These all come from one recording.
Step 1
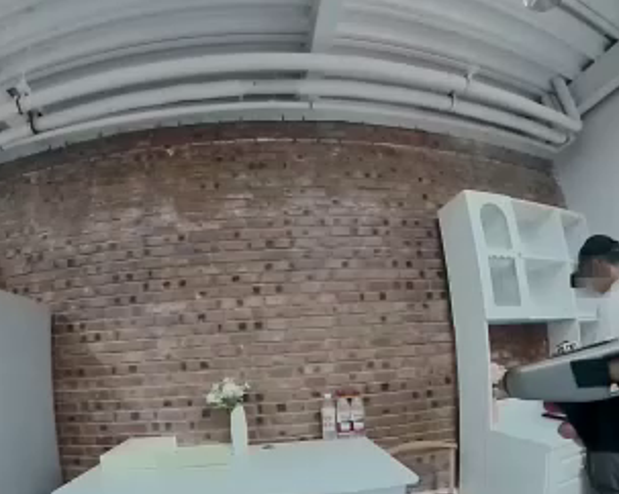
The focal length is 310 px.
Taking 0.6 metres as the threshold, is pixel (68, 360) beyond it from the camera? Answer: Yep.
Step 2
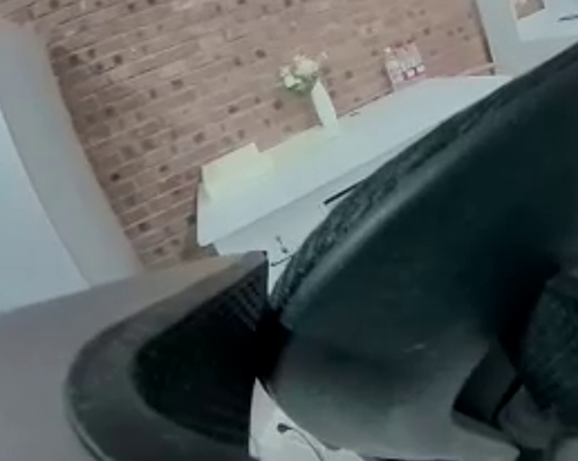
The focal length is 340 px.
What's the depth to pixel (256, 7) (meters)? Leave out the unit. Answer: 1.28
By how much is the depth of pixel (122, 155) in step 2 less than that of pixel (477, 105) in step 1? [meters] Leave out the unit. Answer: 0.49
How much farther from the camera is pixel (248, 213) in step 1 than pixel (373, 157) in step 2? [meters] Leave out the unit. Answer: 0.70
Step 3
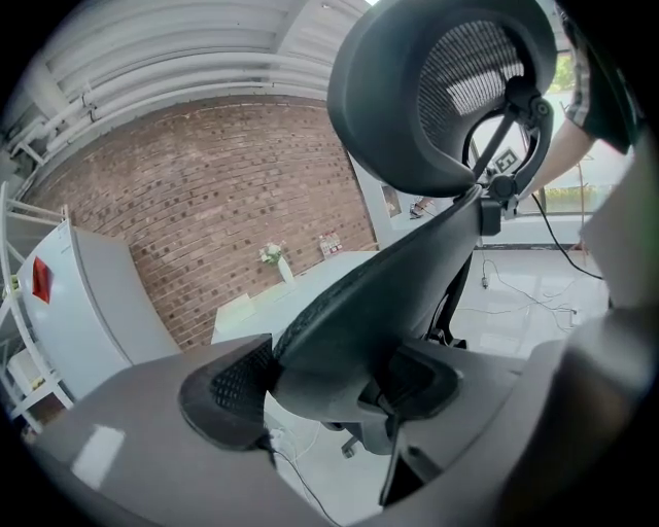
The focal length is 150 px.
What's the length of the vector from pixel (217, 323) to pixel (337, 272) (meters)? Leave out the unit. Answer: 0.84
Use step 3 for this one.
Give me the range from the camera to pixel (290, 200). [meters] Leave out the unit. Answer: 1.29
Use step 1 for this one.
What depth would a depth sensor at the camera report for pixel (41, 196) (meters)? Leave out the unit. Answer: 1.57
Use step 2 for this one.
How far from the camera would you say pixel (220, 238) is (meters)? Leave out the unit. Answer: 1.00
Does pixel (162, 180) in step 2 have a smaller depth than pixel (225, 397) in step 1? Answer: Nope.
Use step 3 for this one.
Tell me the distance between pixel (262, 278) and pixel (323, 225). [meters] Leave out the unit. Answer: 0.76
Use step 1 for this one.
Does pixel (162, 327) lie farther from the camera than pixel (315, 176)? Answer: Nope.
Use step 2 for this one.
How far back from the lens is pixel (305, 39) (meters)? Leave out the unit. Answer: 1.38
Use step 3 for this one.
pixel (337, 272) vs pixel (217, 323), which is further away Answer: pixel (337, 272)
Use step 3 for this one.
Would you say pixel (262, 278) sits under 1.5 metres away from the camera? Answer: Yep.
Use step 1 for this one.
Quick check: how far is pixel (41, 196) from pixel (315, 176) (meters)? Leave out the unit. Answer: 1.65
